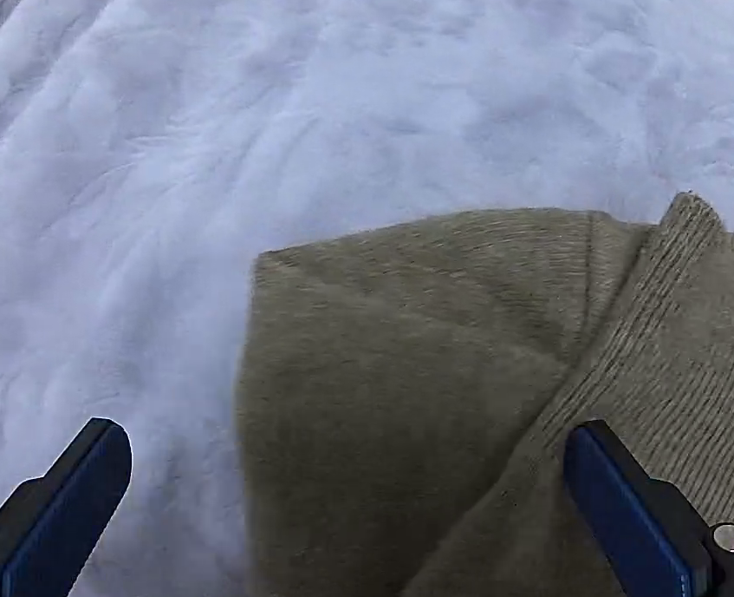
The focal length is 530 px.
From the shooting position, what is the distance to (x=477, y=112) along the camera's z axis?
0.155m

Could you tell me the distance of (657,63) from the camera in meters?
0.152

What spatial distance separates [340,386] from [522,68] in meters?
0.115

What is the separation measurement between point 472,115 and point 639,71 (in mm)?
64

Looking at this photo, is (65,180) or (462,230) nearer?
(462,230)

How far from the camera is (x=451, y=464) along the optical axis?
0.125 m

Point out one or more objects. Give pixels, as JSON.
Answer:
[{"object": "sweater", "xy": [644, 459]}]

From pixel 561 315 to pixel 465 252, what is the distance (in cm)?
3.0

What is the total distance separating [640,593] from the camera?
2.91 inches

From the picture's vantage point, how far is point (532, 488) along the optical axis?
11.8 cm

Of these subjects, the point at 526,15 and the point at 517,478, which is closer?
the point at 517,478

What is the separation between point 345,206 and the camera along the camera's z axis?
155mm

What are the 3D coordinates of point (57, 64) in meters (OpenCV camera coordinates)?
(-0.129, -0.096, 0.179)

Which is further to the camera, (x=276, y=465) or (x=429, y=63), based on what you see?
(x=429, y=63)

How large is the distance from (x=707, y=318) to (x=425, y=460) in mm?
85

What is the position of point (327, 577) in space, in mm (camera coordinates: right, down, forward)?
(-9, 71, 122)

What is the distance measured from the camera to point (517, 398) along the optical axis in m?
0.126

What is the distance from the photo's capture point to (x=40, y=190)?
168 millimetres
